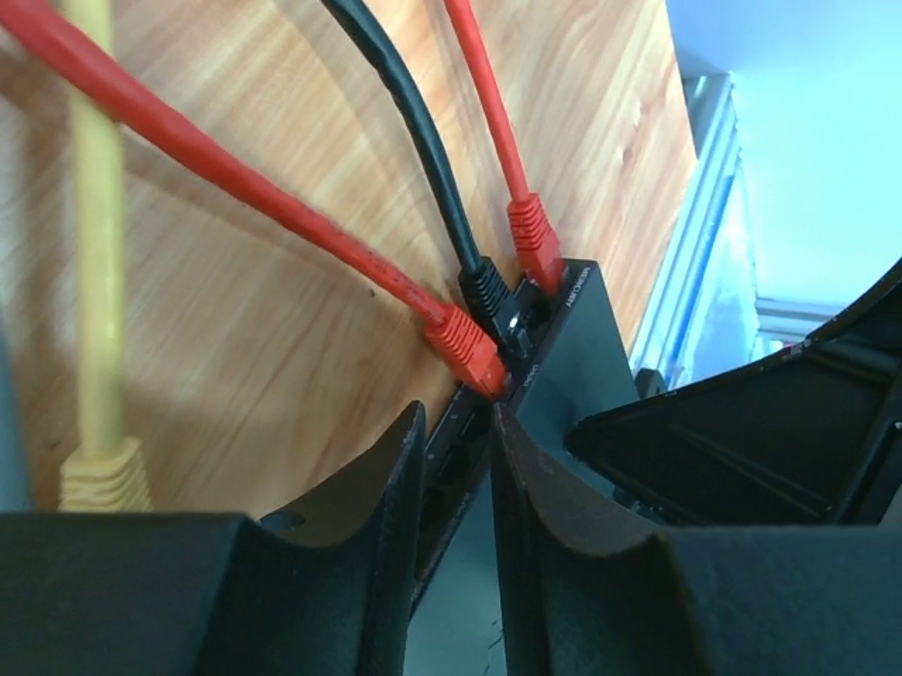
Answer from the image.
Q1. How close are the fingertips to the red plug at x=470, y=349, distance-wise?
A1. 0.019 meters

